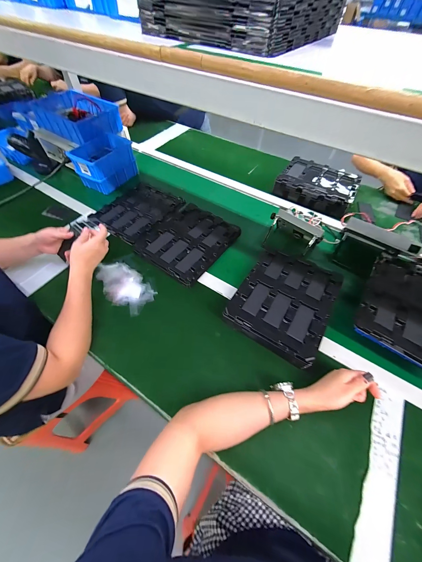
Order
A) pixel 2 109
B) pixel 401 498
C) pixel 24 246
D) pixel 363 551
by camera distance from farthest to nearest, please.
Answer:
1. pixel 2 109
2. pixel 24 246
3. pixel 401 498
4. pixel 363 551

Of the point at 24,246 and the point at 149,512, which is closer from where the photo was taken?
the point at 149,512

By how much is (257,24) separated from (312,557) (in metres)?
0.802

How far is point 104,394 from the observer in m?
0.850

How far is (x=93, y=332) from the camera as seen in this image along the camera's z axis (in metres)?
0.487

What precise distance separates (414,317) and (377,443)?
10.83 inches

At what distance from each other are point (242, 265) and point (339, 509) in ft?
1.695

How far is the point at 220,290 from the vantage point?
0.565 m

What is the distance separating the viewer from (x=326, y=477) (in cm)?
37.2

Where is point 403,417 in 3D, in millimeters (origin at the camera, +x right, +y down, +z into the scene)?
(386, 275, 421)

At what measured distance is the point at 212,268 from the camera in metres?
0.622

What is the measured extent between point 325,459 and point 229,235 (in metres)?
0.569

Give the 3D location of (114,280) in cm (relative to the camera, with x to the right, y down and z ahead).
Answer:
(-26.5, -0.3, 57.5)

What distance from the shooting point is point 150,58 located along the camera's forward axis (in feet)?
0.926

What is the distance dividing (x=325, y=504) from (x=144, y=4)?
81.8cm

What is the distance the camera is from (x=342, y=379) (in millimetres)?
393

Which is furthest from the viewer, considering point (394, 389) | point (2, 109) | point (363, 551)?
point (2, 109)

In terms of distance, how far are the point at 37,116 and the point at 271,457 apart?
133.5 centimetres

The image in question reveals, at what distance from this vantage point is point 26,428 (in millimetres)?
528

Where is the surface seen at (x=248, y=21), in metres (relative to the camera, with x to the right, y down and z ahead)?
(0.043, -0.299, 0.242)

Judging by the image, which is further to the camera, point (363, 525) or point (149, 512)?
point (363, 525)

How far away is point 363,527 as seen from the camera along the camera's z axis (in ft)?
1.098
